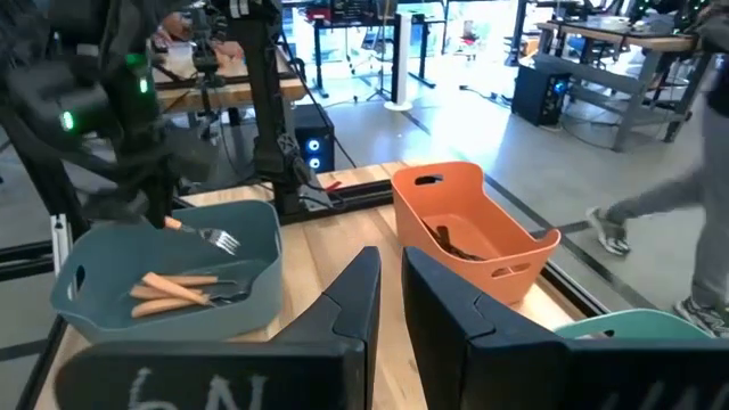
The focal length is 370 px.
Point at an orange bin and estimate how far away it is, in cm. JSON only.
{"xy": [484, 246], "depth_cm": 68.0}
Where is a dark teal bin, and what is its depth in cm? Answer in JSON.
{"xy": [122, 251], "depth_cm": 56.1}
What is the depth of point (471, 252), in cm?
66.7
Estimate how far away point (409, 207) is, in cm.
58.3
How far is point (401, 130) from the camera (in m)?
3.493
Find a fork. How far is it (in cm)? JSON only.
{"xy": [216, 237], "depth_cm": 52.7}
